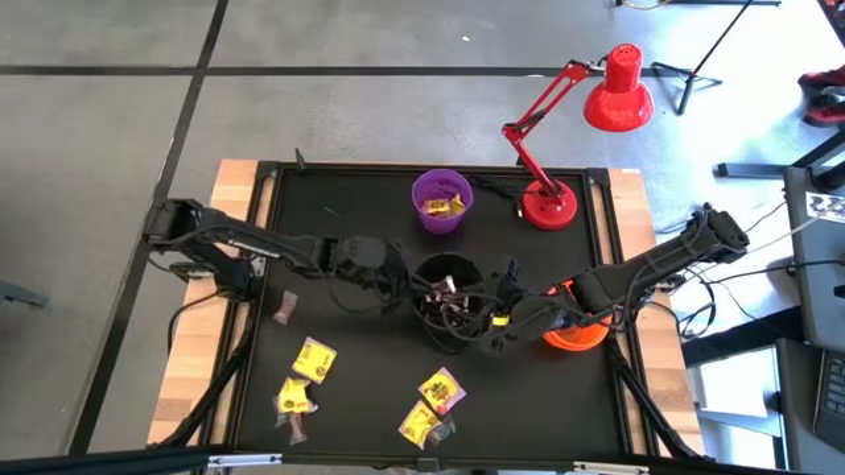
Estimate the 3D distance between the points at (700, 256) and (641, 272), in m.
0.10
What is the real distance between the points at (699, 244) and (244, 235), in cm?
72.5
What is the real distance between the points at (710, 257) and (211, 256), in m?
0.89
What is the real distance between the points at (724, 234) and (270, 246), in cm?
75.8
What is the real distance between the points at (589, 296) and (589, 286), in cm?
1.4
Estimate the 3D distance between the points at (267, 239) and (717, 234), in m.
0.76
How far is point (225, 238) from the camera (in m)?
0.69
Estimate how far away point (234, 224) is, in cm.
70.4
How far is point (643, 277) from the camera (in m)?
0.64
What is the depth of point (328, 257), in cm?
78.6
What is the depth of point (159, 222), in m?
0.68
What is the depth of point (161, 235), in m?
0.68
